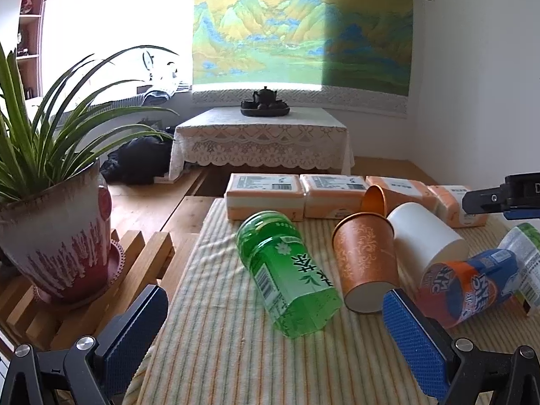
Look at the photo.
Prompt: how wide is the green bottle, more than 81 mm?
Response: no

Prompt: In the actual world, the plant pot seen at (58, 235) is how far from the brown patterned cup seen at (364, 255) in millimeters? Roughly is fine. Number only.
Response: 289

